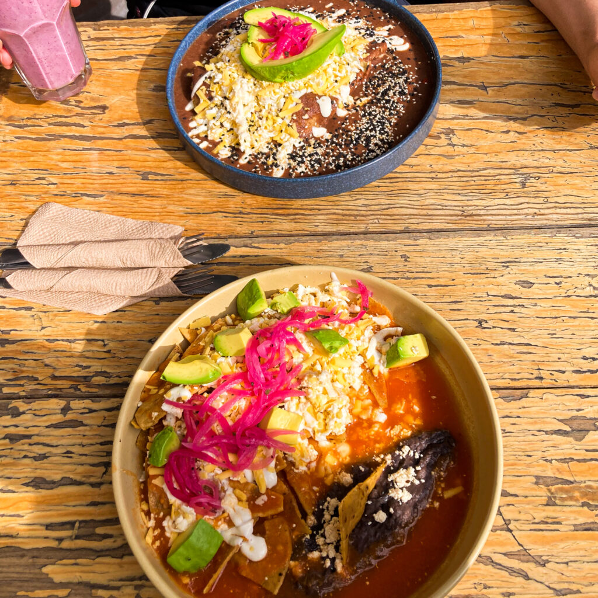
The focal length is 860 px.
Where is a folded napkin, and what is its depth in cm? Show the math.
Position in the image: (98, 241)
Edge pixels: (21, 235), (177, 246)
Apparent span = √((177 − 21)² + (246 − 235)²) = 156 px
Real span ≈ 12.4 cm
Distance from the camera = focal length × real span / apparent span = 860 × 12.4 / 156 = 68.4 cm
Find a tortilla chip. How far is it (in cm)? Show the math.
Position in the image: (355, 508)
Edge pixels: (343, 563), (385, 462)
Apparent span = √((385 − 343)² + (563 − 462)²) = 109 px
Real span ≈ 7.0 cm
Distance from the camera = focal length × real span / apparent span = 860 × 7.0 / 109 = 55.2 cm
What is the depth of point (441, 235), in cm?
70.3
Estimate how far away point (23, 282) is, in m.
0.668
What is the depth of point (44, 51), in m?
0.741
